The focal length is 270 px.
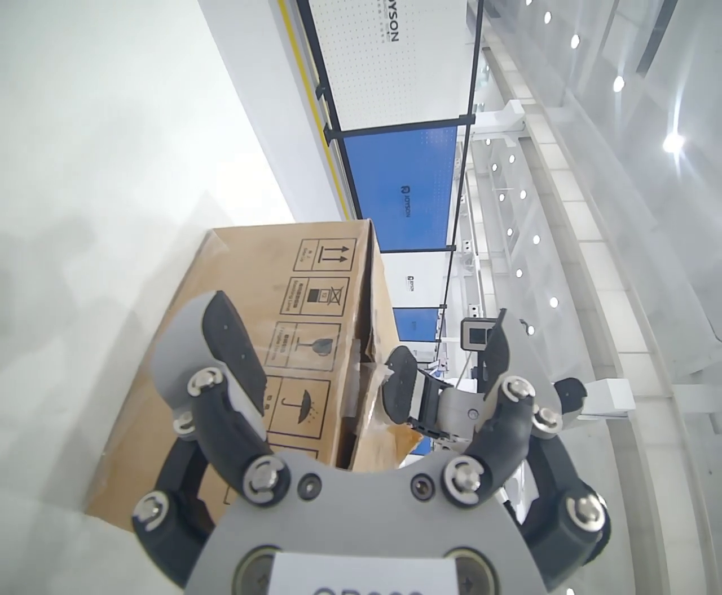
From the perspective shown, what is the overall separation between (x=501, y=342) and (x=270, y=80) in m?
1.84

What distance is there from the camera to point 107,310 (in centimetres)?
17.6

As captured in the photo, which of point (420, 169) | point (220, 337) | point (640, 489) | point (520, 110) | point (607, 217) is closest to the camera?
point (220, 337)

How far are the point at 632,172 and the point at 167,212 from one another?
21.528ft

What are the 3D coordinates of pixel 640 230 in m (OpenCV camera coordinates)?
(4.713, -1.157, 4.291)

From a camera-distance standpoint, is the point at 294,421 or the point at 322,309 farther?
the point at 322,309

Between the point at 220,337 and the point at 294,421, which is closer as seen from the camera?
the point at 220,337

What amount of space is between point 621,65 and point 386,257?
5370 millimetres

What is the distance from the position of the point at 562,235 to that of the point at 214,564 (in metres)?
7.11

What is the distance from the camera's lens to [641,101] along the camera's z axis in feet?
12.42

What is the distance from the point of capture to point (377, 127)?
2.09 m

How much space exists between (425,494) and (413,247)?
3.21m

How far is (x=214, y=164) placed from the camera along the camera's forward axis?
0.27 m

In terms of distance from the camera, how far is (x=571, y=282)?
539.0cm

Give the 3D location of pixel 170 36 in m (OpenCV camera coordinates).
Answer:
(-0.167, -0.223, 0.207)

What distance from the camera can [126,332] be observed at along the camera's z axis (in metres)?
0.19

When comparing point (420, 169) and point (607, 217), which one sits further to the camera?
point (607, 217)

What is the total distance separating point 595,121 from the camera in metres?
4.79

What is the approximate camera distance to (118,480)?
0.15m

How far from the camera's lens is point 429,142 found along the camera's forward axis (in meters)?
2.15

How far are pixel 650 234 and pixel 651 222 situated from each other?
0.21m

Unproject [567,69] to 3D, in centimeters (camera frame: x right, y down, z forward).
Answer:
(422.3, -480.4, 513.1)

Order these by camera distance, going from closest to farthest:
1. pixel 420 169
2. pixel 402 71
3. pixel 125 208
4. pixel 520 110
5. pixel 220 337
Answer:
pixel 220 337
pixel 125 208
pixel 402 71
pixel 420 169
pixel 520 110
